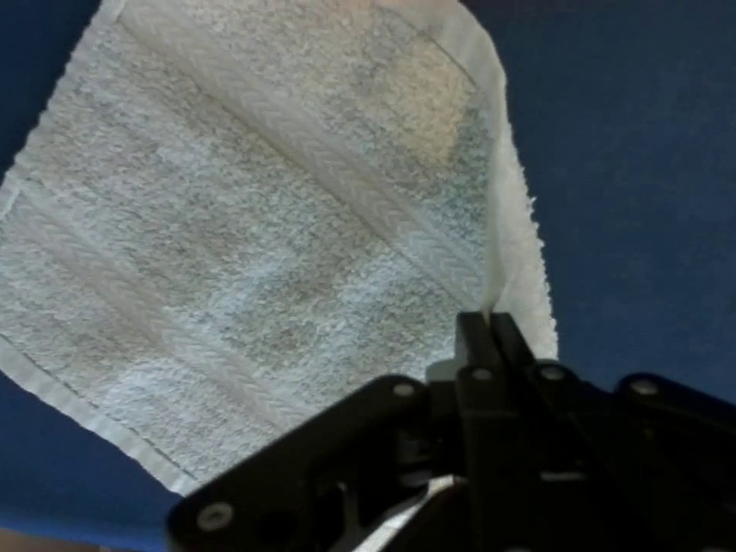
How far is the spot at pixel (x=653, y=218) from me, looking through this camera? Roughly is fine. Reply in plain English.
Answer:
The estimated depth of the spot at pixel (x=653, y=218) from the camera is 8 in.
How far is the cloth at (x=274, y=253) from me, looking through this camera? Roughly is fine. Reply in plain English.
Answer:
The estimated depth of the cloth at (x=274, y=253) from the camera is 9 in.
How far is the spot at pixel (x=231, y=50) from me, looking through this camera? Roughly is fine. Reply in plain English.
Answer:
The estimated depth of the spot at pixel (x=231, y=50) from the camera is 8 in.
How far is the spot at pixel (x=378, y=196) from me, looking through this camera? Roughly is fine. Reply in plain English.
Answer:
The estimated depth of the spot at pixel (x=378, y=196) from the camera is 8 in.
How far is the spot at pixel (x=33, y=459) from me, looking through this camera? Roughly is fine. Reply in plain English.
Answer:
The estimated depth of the spot at pixel (x=33, y=459) from the camera is 10 in.
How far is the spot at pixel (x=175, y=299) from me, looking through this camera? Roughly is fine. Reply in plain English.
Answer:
The estimated depth of the spot at pixel (x=175, y=299) from the camera is 9 in.
